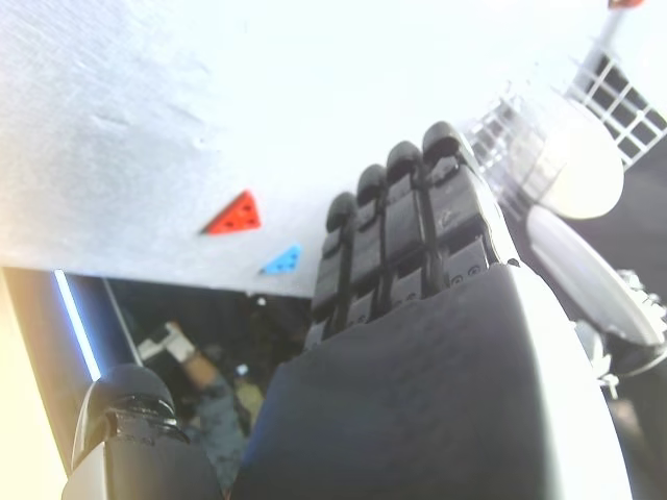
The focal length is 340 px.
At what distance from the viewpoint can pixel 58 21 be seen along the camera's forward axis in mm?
136

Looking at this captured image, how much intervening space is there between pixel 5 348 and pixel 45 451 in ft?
0.448

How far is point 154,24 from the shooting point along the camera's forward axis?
0.521 feet

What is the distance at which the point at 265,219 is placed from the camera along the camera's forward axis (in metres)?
0.336

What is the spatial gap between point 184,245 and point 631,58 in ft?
2.011

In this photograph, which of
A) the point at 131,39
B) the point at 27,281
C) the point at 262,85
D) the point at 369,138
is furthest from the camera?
the point at 27,281

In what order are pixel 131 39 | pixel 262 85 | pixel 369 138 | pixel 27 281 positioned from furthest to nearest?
pixel 27 281 → pixel 369 138 → pixel 262 85 → pixel 131 39

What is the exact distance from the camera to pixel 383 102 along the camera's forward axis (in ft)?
0.983

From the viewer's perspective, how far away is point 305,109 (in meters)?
0.255

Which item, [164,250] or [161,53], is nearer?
[161,53]

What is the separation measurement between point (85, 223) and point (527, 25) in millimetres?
417

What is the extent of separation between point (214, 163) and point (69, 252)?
115 mm

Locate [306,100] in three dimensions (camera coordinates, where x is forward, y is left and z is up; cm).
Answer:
(24.9, 3.7, 12.0)

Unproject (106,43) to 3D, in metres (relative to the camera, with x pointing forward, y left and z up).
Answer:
(0.153, 0.114, 0.102)

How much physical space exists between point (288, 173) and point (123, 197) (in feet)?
0.412

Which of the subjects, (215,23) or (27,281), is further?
(27,281)

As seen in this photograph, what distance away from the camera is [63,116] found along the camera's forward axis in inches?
6.53

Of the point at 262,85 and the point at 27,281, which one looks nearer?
the point at 262,85

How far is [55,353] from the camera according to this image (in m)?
0.430

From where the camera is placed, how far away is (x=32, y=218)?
0.196 metres

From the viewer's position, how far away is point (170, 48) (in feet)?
0.560

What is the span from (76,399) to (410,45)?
53.1 cm

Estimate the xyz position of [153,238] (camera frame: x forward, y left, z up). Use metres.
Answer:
(0.268, 0.159, 0.022)
